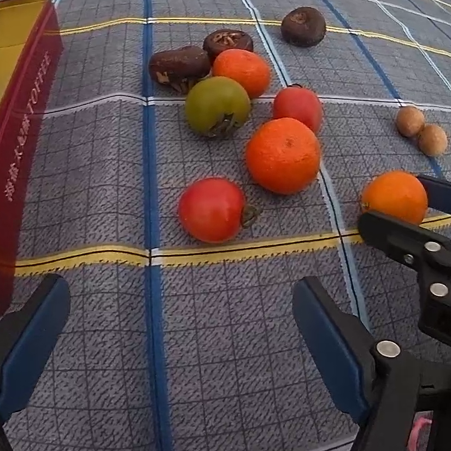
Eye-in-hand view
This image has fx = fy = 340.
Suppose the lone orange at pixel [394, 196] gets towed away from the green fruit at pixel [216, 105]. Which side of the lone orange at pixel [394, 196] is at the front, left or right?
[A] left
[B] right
B

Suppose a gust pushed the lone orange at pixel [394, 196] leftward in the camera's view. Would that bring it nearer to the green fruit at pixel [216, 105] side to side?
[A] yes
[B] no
A

